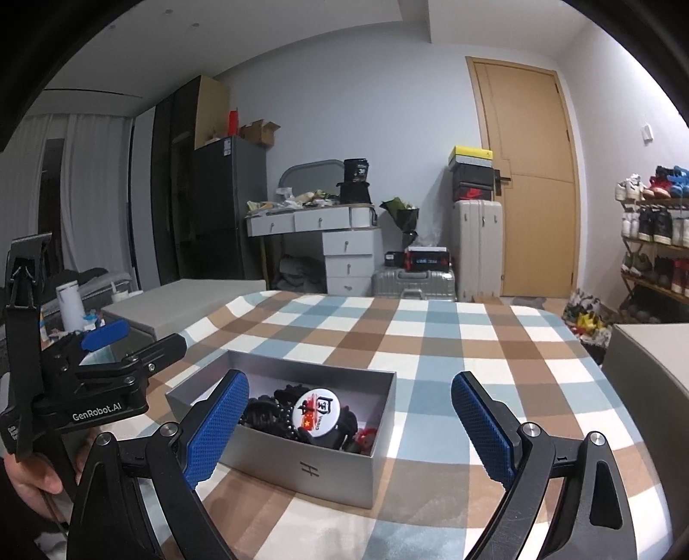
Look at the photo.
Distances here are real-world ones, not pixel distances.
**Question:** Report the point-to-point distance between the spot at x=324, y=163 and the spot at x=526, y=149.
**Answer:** 1.71 m

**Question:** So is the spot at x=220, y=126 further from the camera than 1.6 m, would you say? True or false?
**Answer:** true

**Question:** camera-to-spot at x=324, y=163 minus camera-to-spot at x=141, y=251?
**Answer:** -0.34 m

